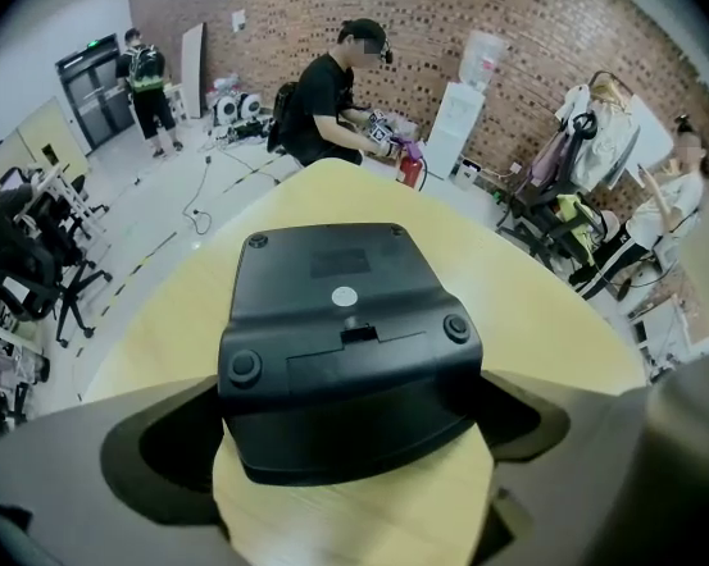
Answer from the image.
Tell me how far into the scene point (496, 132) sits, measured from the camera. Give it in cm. About 130.7 centimetres
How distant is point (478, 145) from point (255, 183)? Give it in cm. About 211.5 centimetres
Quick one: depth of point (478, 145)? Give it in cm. About 149.3 centimetres
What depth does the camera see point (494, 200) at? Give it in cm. About 169.6 centimetres
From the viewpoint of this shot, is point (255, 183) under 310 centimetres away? Yep
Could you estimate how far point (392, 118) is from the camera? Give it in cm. About 153.4 centimetres
